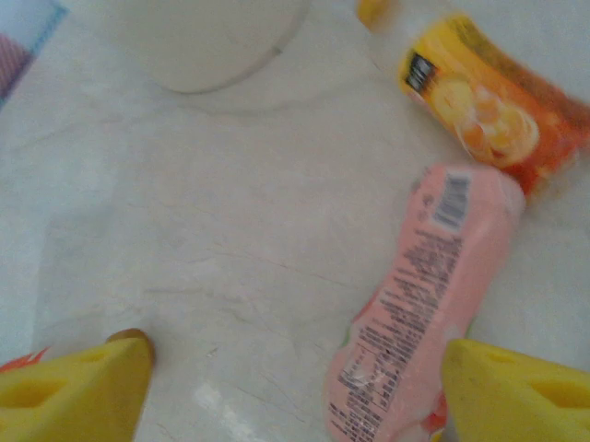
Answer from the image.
Q1. If the photo were rotated 90 degrees clockwise, which would be further left: the orange juice bottle seen at 511,119 or the pink bottle seen at 383,396?
A1. The pink bottle.

Q2. If a push sent the pink bottle seen at 383,396 sliding away from the orange juice bottle seen at 511,119, which direction would it head from the camera's viewpoint, right or left?
A2. Left.

Q3. Compared with the left side of the image, does the right side show less or more of the orange juice bottle seen at 511,119?
A3. More.

